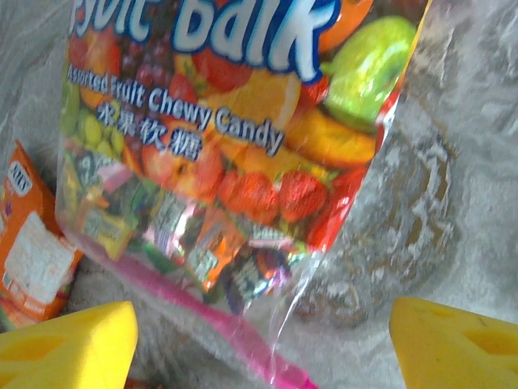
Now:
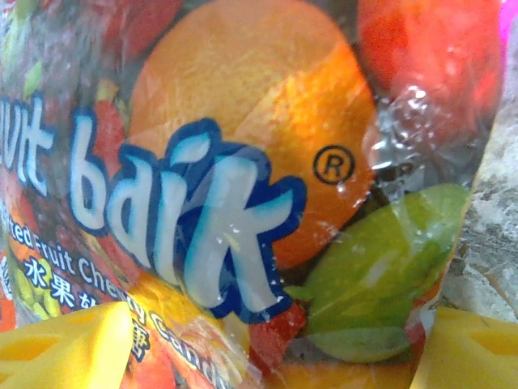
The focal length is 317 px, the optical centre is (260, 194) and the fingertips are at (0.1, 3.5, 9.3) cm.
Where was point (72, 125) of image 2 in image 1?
out of view
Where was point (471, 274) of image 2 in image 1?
[410, 100]
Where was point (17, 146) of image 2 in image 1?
[119, 4]
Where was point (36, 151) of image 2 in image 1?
[144, 2]
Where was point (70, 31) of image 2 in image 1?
out of view
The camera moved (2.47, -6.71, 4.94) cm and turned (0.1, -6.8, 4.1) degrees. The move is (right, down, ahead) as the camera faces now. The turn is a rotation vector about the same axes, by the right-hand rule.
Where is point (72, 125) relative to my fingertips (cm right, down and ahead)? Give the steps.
Same point in image 1: out of view, so can't triangulate
Estimated depth ≈ 8.2 cm
Right of the camera = (x - centre x) × depth / focal length = (72 - 260) × 8.2 / 317 = -4.9 cm
Down from the camera = (y - centre y) × depth / focal length = (125 - 194) × 8.2 / 317 = -1.8 cm
Offset = (right, down, depth) - fingertips = (-4.9, -1.8, 8.2) - (0.1, 3.5, 9.3) = (-5.0, -5.3, -1.1) cm
Between the fingers? no
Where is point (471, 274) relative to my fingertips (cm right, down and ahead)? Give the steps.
Same point in image 1: (410, 100)
Lens distortion: small
Without the rotation = (410, 100) rotated by (-0.1, 6.8, -4.1) degrees = (451, 82)
Disparity in y = 82 - 274 = -192 px
Pixels from centre = 82 - 194 = -112 px
Depth = (focal length × move down - pixels from centre × move ahead) / disparity = (317 × (-6.71) - (-112) × 4.94) / (-192) = (-2127.07 - (-553.28)) / (-192) = -1573.79 / (-192) = 8.2 cm
Right of the camera = (x - centre x) × depth / focal length = (471 - 260) × 8.2 / 317 = 5.5 cm
Down from the camera = (y - centre y) × depth / focal length = (274 - 194) × 8.2 / 317 = 2.1 cm
Offset = (right, down, depth) - fingertips = (5.5, 2.1, 8.2) - (0.1, 3.5, 9.3) = (5.4, -1.4, -1.1) cm
Between the fingers? no
